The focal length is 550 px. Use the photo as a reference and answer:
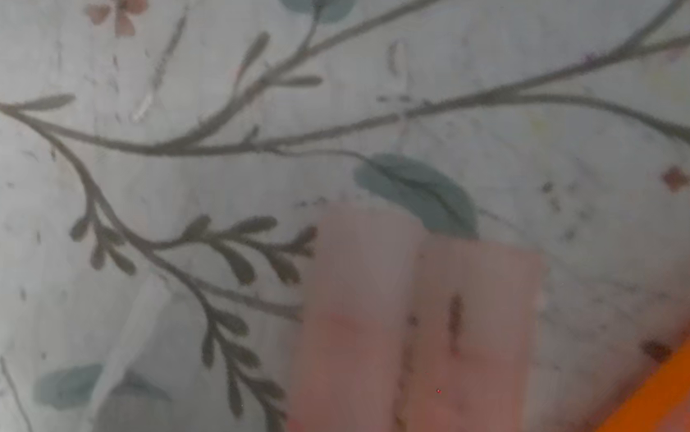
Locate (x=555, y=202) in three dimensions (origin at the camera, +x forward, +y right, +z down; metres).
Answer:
(0.109, 0.032, -0.003)

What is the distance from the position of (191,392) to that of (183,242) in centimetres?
2.5

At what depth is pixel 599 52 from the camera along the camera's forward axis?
0.360 ft

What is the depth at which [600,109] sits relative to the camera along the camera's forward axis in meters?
0.11

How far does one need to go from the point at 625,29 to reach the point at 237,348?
0.266 ft

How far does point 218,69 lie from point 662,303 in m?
0.08

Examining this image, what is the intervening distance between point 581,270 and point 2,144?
100 millimetres

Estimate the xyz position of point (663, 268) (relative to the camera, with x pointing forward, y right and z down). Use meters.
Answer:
(0.114, 0.047, 0.007)

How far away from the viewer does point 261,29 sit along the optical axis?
0.10 meters

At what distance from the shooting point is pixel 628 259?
0.11 metres

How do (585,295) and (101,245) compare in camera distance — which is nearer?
(101,245)

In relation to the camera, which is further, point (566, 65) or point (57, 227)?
point (566, 65)

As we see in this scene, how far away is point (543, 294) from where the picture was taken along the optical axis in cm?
11.0

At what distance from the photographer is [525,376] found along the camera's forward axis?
0.11 m

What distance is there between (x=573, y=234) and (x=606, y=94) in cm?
2.2

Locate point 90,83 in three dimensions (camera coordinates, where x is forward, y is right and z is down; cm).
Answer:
(8.8, -4.4, -2.2)

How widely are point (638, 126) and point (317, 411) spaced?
0.07 m

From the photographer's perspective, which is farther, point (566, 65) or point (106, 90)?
point (566, 65)

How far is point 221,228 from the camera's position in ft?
0.31

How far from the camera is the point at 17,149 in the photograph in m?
0.09

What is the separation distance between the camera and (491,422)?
0.11 m
